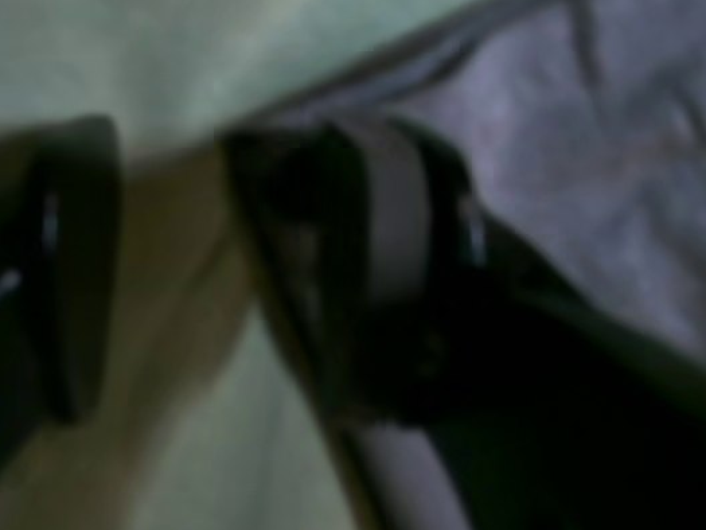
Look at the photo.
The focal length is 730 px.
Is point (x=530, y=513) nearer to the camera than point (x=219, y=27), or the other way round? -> point (x=530, y=513)
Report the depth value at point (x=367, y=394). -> around 91 millimetres
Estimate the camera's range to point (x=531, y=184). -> around 143 millimetres
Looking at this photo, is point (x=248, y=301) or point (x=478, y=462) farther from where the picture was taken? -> point (x=248, y=301)
